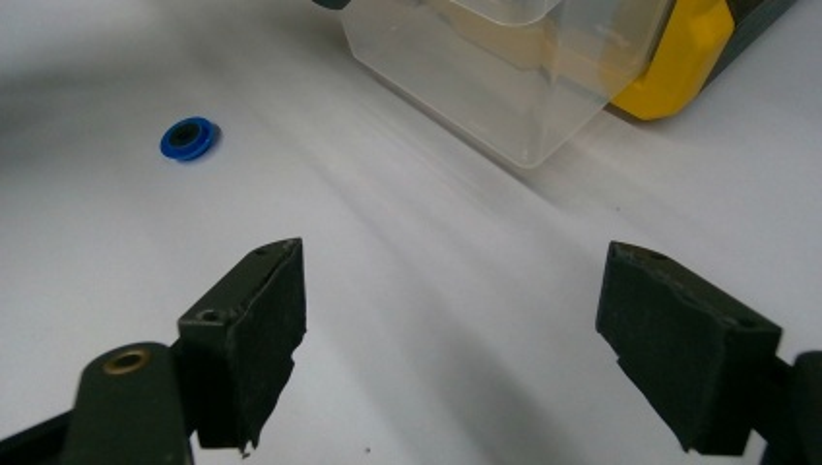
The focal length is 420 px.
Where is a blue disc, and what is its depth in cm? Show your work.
Pixel: (189, 138)
Edges: (168, 158), (207, 120)
Span in pixels = √((207 − 168)² + (158 − 120)²) = 54 px
Real span ≈ 2.9 cm
Distance = focal length × real span / span in pixels = 420 × 2.9 / 54 = 22.6 cm
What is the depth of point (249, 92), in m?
0.24
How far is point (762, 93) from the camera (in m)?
0.19
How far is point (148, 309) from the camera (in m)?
0.18
